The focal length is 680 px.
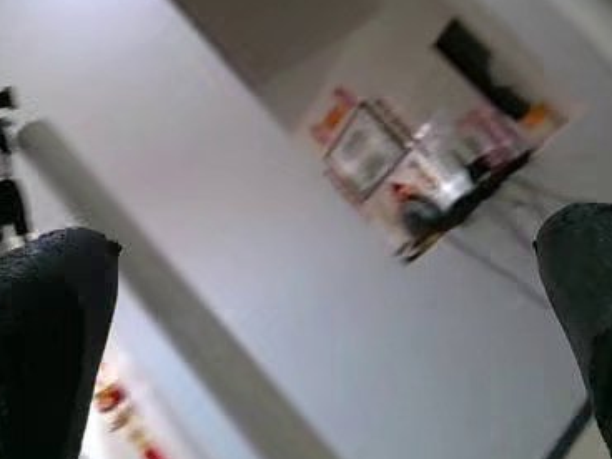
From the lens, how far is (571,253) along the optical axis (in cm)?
9.2

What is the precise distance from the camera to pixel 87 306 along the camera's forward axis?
8.5 cm

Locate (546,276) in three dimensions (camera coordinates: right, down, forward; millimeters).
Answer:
(35, 7, 99)

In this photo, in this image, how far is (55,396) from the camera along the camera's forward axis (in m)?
0.076

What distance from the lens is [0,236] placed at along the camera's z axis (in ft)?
1.171

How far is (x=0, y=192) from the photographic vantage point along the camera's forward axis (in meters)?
0.353

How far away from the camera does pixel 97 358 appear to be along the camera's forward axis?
0.295 feet

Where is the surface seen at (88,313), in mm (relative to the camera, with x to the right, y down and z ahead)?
(-28, 11, 85)

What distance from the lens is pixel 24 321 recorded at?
0.070 meters

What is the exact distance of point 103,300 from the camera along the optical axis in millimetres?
91

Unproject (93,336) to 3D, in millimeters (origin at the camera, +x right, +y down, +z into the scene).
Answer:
(-28, 14, 88)

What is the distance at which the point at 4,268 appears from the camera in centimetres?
7.6
